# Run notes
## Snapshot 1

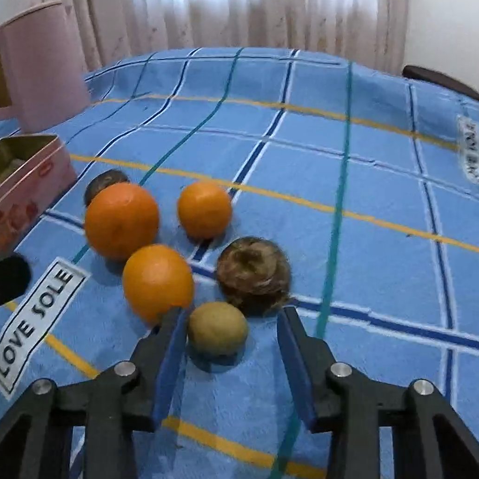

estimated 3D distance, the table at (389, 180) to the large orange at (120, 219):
205 mm
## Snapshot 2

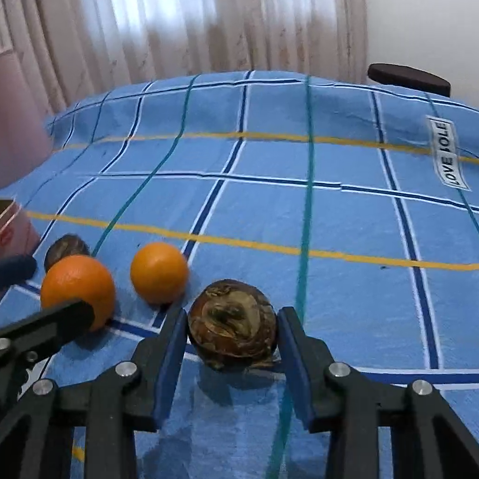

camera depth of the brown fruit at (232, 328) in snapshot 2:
107 mm
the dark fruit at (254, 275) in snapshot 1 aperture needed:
37 mm
